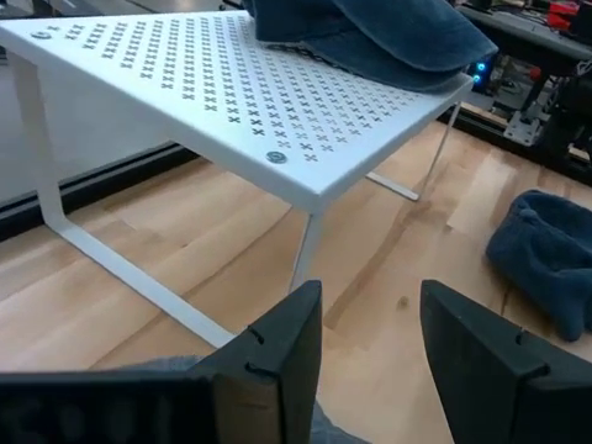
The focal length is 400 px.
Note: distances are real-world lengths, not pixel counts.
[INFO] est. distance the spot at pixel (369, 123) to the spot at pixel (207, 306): 17.7cm
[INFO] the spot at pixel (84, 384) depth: 3.7cm
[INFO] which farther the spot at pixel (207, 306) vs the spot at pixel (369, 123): the spot at pixel (207, 306)
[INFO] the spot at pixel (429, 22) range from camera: 30.0cm
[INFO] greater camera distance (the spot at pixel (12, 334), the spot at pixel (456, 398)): the spot at pixel (12, 334)
